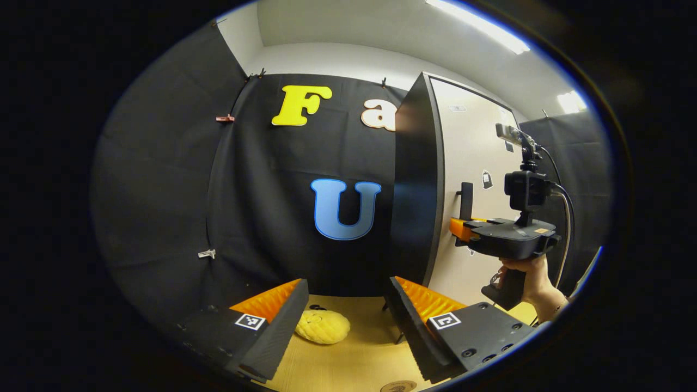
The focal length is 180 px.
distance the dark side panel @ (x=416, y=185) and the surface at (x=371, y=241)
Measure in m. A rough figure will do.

0.44 metres

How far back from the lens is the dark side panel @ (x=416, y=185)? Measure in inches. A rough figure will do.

18 inches

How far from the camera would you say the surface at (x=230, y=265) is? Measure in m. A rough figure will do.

0.67 metres

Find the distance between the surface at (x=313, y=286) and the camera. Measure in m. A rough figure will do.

0.75 metres

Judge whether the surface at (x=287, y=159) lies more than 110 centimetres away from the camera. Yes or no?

No

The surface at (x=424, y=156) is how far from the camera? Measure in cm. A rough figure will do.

40 centimetres

